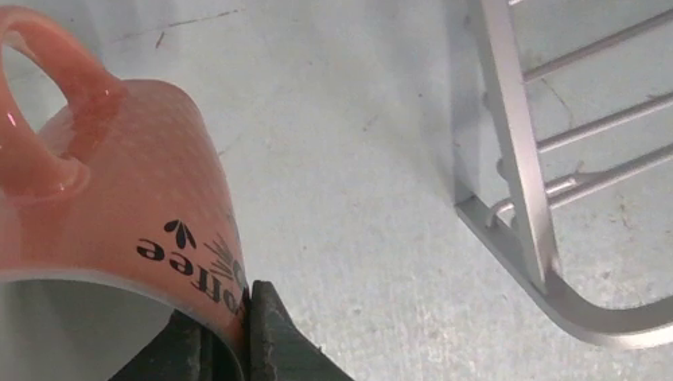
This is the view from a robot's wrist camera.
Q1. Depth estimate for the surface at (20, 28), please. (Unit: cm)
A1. approx. 10.6 centimeters

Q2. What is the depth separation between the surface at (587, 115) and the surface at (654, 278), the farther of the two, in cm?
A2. approx. 4.7 centimeters

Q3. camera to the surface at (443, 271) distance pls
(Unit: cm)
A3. approx. 26.7 centimeters

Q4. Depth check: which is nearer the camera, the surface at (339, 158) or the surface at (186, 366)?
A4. the surface at (186, 366)

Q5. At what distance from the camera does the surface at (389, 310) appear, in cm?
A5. approx. 27.0 centimeters

